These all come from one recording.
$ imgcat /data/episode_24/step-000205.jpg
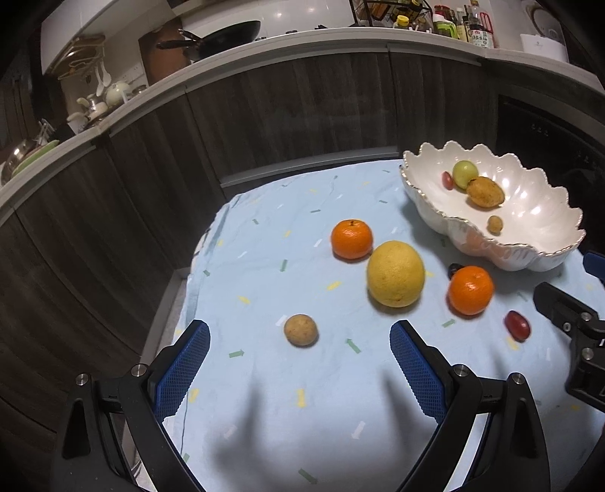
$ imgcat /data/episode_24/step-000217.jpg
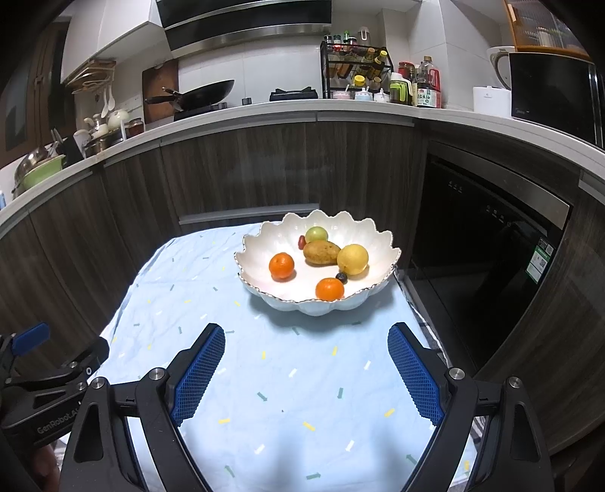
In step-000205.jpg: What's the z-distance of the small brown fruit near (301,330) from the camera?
approximately 17.9 cm
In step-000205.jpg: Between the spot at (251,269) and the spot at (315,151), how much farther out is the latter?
approximately 38.7 cm
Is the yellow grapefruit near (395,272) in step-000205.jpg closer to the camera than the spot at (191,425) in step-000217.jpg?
yes
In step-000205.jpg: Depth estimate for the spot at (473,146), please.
approximately 59.5 cm
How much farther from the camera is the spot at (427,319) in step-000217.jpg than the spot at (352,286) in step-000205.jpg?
62.2 cm
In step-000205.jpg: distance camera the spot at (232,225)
approximately 34.6 cm
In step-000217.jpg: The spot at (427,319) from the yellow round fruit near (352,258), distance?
approximately 66.4 cm
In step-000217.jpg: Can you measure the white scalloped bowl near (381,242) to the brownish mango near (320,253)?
approximately 11.8 cm
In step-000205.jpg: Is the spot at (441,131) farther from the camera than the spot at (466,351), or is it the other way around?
the spot at (441,131)
